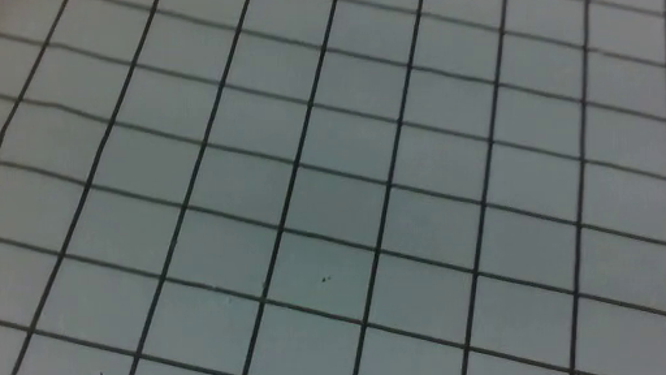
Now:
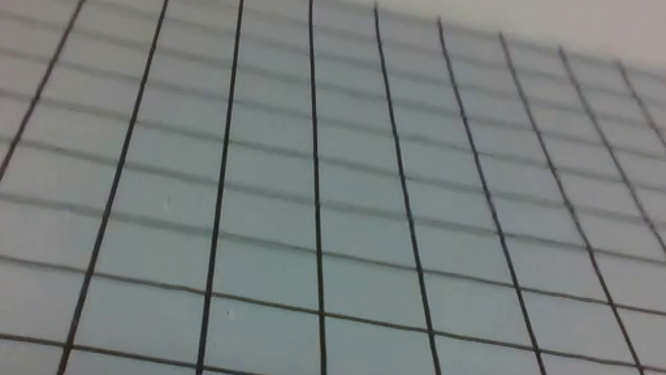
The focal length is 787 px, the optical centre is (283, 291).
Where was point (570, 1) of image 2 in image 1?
out of view
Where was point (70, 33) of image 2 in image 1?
[247, 39]
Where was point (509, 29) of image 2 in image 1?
out of view
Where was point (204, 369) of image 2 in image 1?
out of view
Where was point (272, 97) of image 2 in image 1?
[453, 118]
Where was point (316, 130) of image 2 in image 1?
[495, 169]
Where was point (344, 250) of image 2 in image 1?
[495, 348]
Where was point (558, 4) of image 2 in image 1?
out of view
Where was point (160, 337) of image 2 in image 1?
out of view
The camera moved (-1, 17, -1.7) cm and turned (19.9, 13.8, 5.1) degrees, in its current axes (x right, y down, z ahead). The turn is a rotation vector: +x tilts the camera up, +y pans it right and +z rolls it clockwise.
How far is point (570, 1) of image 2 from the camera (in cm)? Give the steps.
In image 1: out of view, so can't triangulate
Depth by eye ≈ 58.2 cm
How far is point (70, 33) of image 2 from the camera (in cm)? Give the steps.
In image 1: (247, 39)
Lens distortion: small
Without the rotation = (247, 39) rotated by (-19.9, -13.8, -5.1) degrees = (46, 330)
Parallax in y = 330 - 33 = 297 px
Pixels from centre = 330 - 291 = 39 px
Depth = (focal length * move down - pixels from centre * move ahead) / parallax = (787 * 17 - 39 * (-1.7)) / 297 = (13379 - (-66.3)) / 297 = 13445.3 / 297 = 45.3 cm
